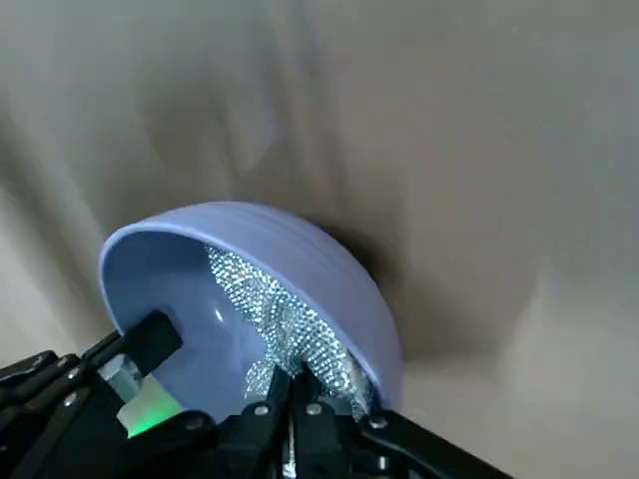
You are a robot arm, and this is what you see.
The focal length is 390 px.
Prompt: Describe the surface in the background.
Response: A plain, pale greyish-beige surface with soft shadows

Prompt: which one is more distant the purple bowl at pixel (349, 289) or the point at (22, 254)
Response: the point at (22, 254)

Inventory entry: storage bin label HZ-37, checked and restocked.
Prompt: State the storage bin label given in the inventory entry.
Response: The storage bin label is HZ-37.

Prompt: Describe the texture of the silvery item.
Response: Sparkly, with a beaded look

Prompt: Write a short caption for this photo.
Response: Gripper at a tilted bowl holding something glittery

